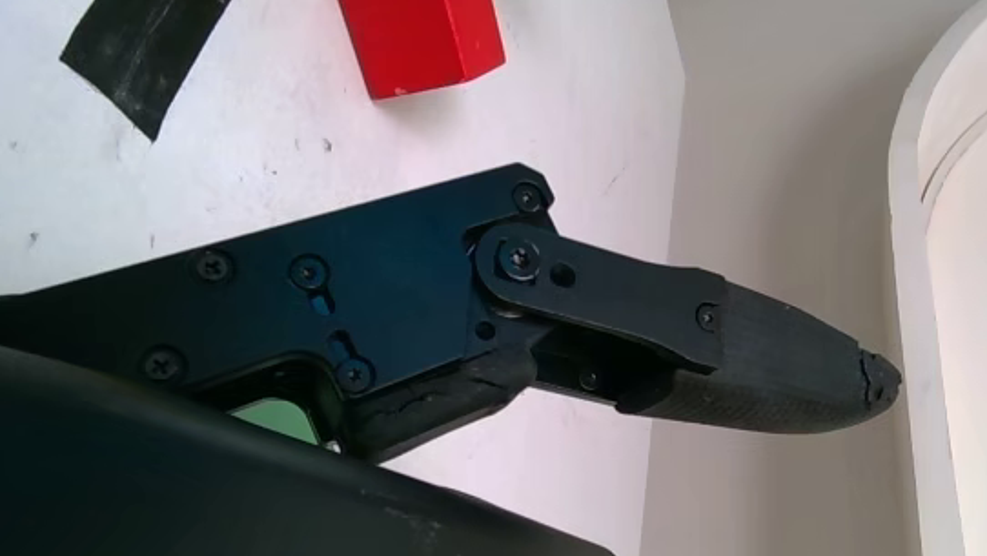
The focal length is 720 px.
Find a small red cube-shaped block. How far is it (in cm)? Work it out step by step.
Pixel: (417, 8)
Opposite edges: (352, 39), (491, 2)
Size in pixels = sqrt((491 - 352)^2 + (39 - 2)^2) = 144 px
True size: about 6.0 cm
Depth = focal length * true size / size in pixels = 720 * 6.0 / 144 = 30.0 cm
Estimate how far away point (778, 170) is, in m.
0.92
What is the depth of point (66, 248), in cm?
18.1
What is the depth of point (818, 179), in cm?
89.6
